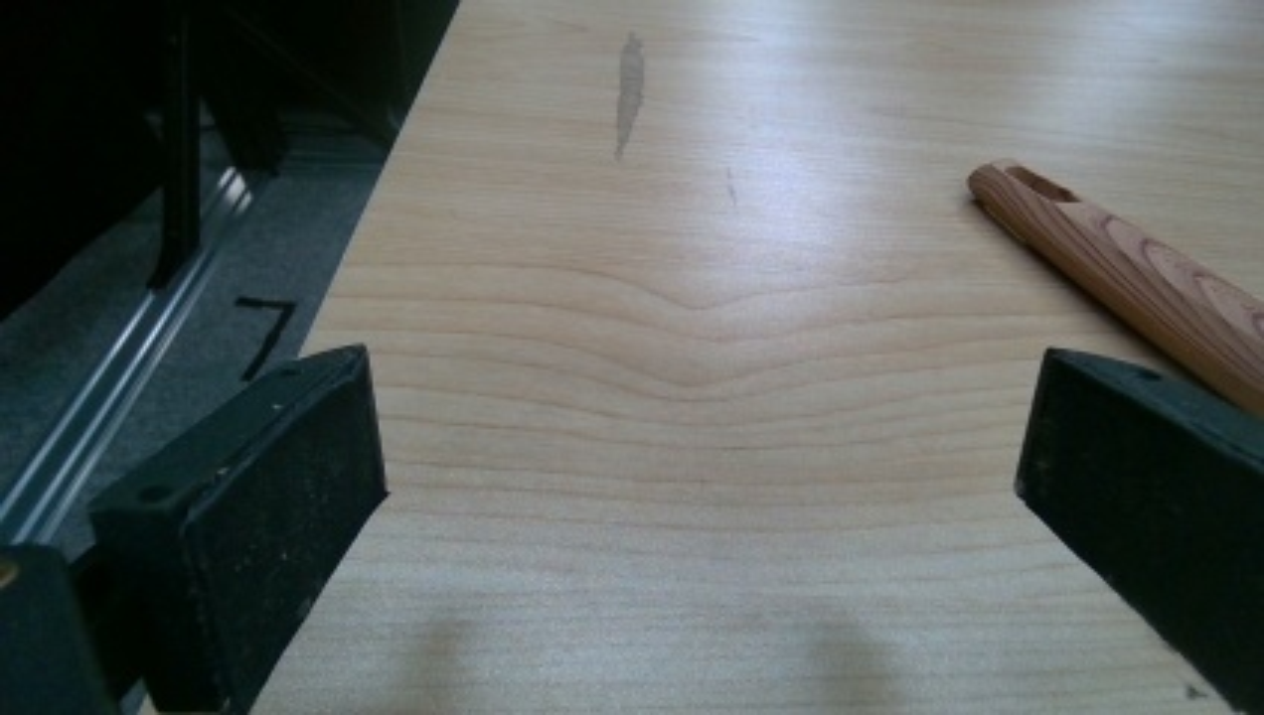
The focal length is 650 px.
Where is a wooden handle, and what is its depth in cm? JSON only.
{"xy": [1187, 308], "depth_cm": 15.2}
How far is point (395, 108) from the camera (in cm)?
135.5
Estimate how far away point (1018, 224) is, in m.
0.186
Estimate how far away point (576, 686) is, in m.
0.106
